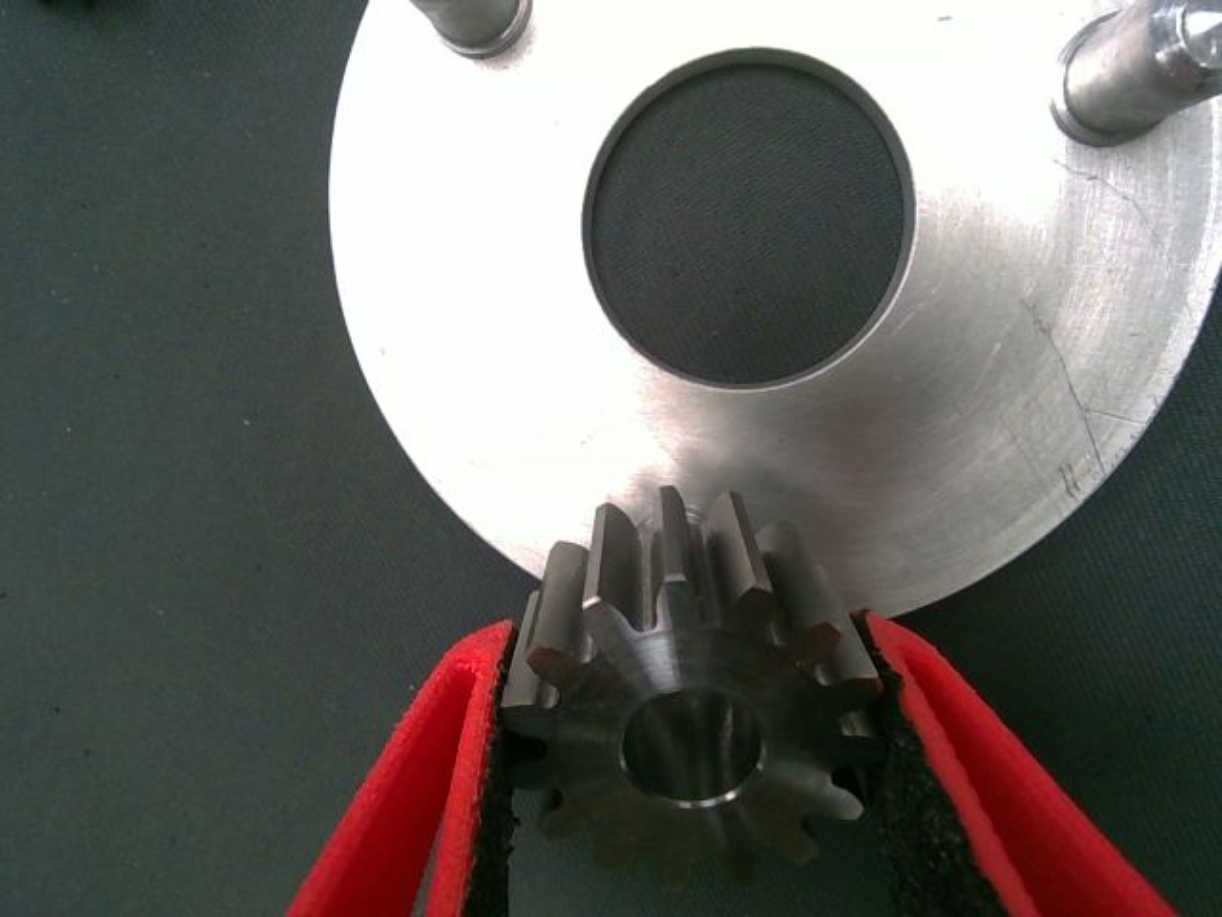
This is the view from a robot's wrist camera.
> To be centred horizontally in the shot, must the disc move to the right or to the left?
Left.
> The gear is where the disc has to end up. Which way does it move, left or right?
Left.
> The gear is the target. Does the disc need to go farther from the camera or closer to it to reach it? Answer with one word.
Closer.
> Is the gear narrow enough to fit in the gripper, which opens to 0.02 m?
No.
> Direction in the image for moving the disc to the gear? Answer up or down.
Down.
